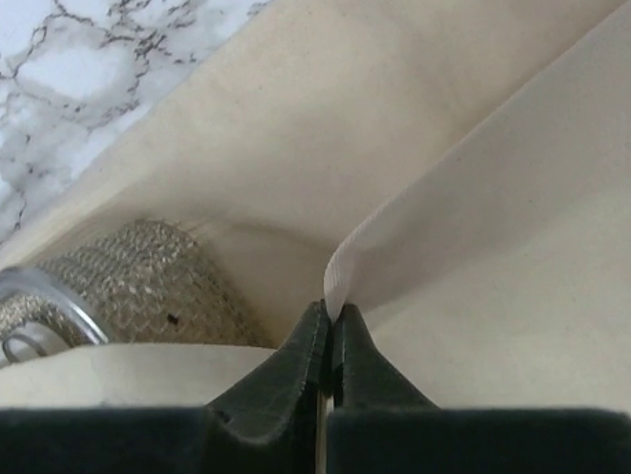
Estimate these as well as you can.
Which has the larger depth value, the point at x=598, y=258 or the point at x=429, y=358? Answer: The point at x=429, y=358
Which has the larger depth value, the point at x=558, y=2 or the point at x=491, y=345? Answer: The point at x=491, y=345
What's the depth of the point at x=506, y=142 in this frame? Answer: Approximately 15.7cm
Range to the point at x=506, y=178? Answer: Approximately 16.1cm
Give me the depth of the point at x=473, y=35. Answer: Approximately 15.3cm
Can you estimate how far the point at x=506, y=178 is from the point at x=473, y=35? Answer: Approximately 4.3cm
